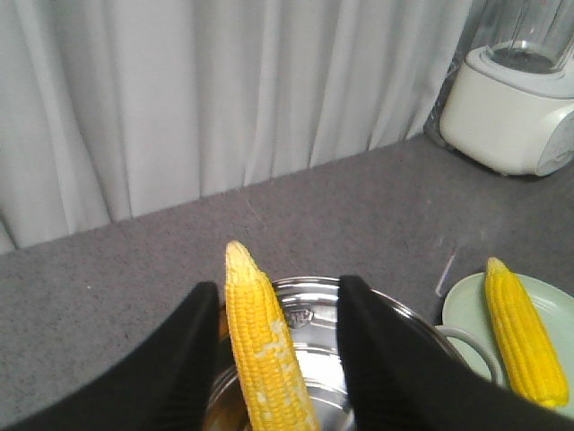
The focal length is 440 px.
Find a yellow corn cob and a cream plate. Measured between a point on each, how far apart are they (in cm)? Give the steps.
Yellow corn cob: at (280, 406), depth ≈ 33.3 cm
Cream plate: at (465, 310), depth ≈ 54.4 cm
Gap in the image plane ≈ 22.8 cm
Depth gap = 54.4 - 33.3 = 21.1 cm
Distance = sqrt(gap in the image plane^2 + depth gap^2) = sqrt(22.8^2 + 21.1^2) = 31.1 cm
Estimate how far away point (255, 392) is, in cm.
33.2
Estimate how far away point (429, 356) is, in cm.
7.9
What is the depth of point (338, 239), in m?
0.636
